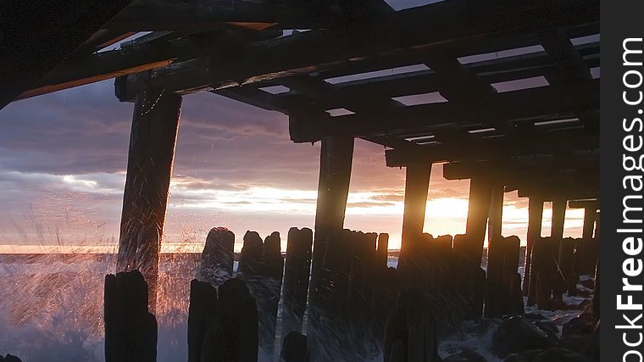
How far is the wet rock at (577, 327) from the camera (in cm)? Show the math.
Edge pixels: (562, 328), (592, 326)
Physical size: about 35.3 cm
Size in pixels = sqrt((592 - 562)^2 + (328 - 326)^2) = 30 px
Focal length: about 630 px
Depth = focal length * physical size / size in pixels = 630 * 35.3 / 30 = 741.3 cm
